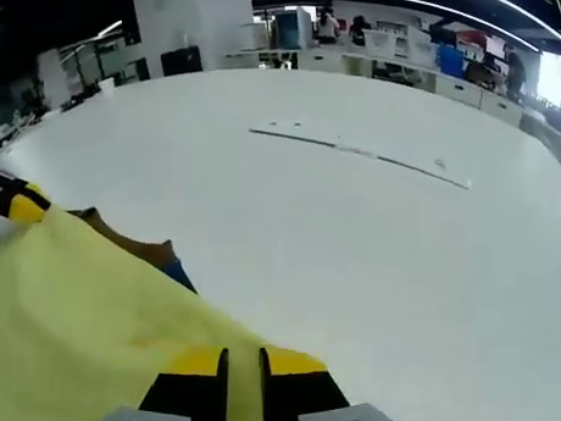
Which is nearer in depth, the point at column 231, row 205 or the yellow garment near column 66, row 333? The yellow garment near column 66, row 333.
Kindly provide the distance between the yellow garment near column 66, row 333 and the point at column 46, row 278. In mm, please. 68 mm.
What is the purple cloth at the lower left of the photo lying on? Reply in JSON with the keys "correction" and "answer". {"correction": "The cloth at the lower left is yellow, not purple.", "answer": "It is lying on a white surface."}
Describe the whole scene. A black and yellow gripper is over a yellow cloth at the lower left of a wide white surface, with another black and yellow tool at the left edge. Something brown and blue shows beside the cloth, and a thin strip lies farther back. In the background are counters with containers, a few people and bright ceiling lights.
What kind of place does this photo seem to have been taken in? It seems to be an indoor workspace, such as a lab or office.
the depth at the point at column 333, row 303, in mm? 141 mm.
